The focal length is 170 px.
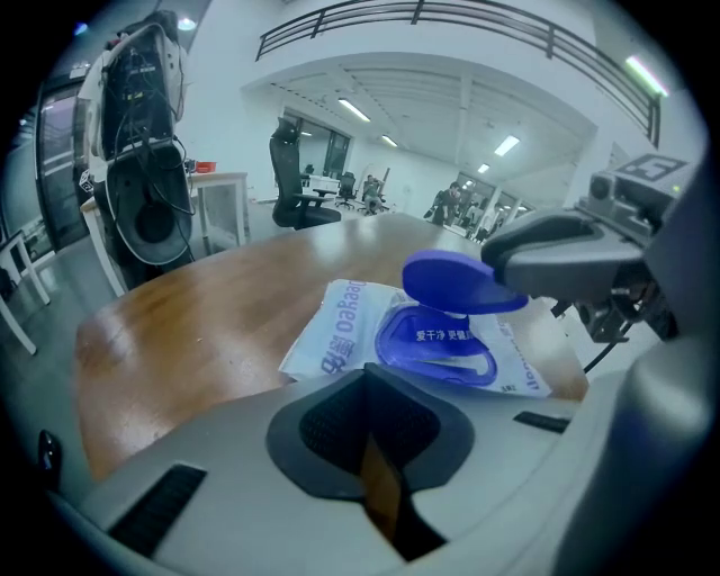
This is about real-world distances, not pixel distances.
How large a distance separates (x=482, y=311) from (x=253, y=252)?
0.258m

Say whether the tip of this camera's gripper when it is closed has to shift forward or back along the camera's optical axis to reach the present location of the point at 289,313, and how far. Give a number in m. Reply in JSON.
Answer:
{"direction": "forward", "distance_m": 0.032}

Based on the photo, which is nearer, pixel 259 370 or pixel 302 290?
pixel 259 370

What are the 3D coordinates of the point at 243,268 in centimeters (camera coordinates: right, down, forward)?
(-13.5, -1.9, 17.1)

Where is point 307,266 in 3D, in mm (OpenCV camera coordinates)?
(-68, -23, 207)

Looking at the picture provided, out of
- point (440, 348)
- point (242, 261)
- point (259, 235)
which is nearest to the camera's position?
point (440, 348)

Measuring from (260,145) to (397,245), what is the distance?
419.4 cm

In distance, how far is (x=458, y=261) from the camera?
9.3cm

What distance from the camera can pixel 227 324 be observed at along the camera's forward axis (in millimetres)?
113

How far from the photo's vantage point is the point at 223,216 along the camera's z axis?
1128 millimetres

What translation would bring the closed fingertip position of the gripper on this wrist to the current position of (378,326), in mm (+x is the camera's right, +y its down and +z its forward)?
(5, -20, 20)

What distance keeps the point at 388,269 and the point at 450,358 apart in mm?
162

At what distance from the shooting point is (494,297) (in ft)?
0.315

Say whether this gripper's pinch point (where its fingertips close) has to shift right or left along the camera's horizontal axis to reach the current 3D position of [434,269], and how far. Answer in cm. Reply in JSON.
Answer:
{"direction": "right", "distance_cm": 3.9}

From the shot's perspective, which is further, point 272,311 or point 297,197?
point 297,197

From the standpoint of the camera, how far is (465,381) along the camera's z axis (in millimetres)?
116

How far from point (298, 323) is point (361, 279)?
103 mm

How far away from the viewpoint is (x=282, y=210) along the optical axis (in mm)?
1140

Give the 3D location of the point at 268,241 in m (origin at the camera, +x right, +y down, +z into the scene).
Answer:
(-0.142, -0.066, 0.234)

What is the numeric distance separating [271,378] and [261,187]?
435.4 cm

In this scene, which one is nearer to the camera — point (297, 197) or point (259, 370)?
point (259, 370)

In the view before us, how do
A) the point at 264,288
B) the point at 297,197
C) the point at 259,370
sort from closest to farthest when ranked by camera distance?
the point at 259,370
the point at 264,288
the point at 297,197

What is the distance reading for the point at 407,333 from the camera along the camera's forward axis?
0.427 feet

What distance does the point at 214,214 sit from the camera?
122.1 centimetres

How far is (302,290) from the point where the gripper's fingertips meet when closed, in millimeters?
103

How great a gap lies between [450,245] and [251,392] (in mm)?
578

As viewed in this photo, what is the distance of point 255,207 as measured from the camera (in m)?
2.817
